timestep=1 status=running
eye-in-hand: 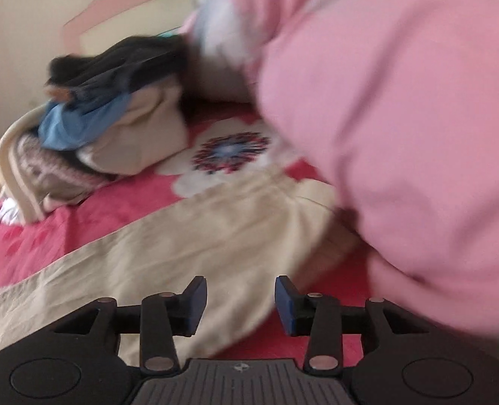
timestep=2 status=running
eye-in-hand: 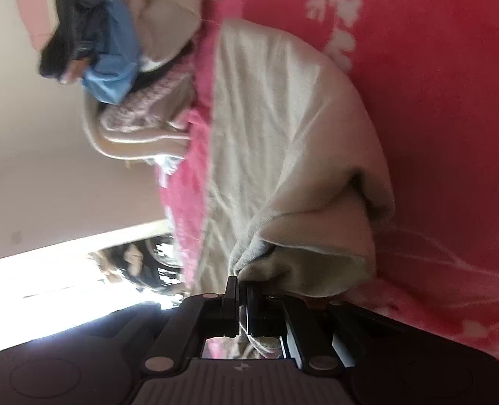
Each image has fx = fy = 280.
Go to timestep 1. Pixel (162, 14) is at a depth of 104.2 centimetres.
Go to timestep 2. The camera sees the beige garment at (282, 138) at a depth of 19.5 centimetres.
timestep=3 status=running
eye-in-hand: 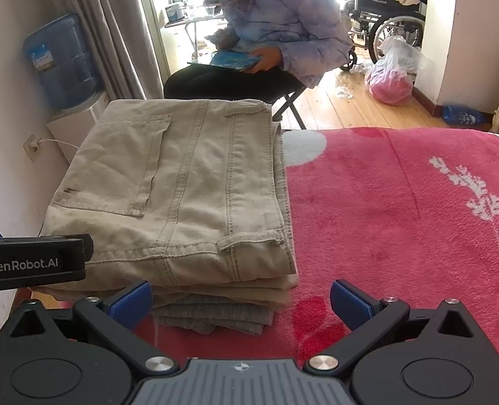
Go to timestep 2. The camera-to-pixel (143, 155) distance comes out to 52.4 centimetres.
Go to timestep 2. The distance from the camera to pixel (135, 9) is 28.7 centimetres.
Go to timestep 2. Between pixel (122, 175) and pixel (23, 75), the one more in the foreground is pixel (23, 75).
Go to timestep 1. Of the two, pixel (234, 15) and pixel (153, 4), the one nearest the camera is pixel (234, 15).
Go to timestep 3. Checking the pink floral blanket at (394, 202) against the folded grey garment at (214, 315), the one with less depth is the folded grey garment.
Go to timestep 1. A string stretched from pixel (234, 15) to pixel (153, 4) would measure 103.1 centimetres.
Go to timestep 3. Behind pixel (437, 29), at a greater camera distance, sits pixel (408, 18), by 15.9 centimetres.
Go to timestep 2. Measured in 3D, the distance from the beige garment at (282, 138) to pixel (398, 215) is 9.6 centimetres.
